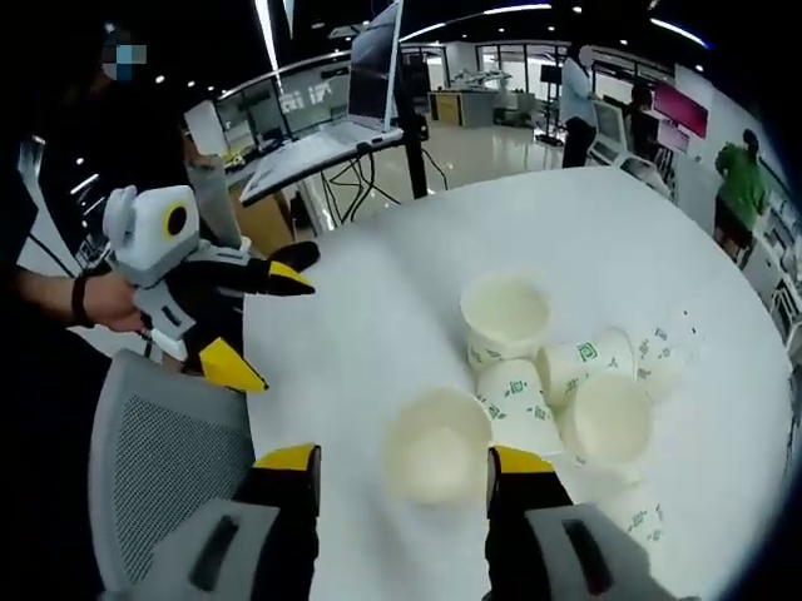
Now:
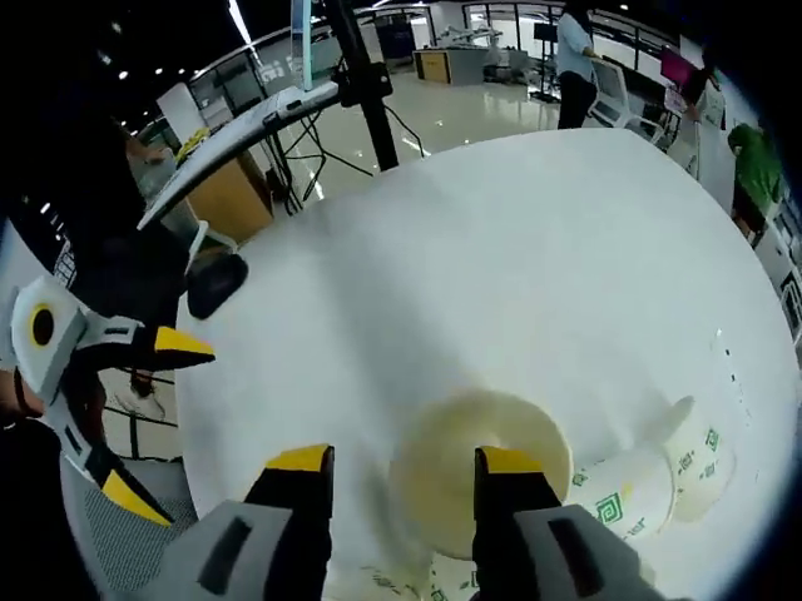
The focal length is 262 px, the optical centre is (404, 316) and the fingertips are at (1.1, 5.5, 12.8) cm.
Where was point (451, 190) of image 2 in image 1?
[476, 213]
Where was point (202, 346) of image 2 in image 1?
[307, 282]
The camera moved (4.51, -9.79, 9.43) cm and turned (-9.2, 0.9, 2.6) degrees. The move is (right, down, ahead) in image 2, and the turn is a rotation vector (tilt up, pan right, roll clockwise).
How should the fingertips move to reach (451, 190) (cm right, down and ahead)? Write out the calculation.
In image 1: (476, 213)
Lens distortion: too large to triangulate
Estimated depth: about 28.5 cm
Right of the camera: about 5.7 cm
Down from the camera: about -15.1 cm
From the fingertips = (right, down, depth) - fingertips = (5.7, -15.1, 28.5) - (1.1, 5.5, 12.8) = (4.6, -20.6, 15.7) cm
Between the fingers? no
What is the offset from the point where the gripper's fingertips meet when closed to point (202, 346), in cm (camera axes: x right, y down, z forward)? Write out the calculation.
In image 1: (307, 282)
Lens distortion: too large to triangulate
Estimated depth: about 14.3 cm
Right of the camera: about -14.2 cm
Down from the camera: about 2.1 cm
From the fingertips = (right, down, depth) - fingertips = (-14.2, 2.1, 14.3) - (1.1, 5.5, 12.8) = (-15.3, -3.4, 1.5) cm
Between the fingers? no
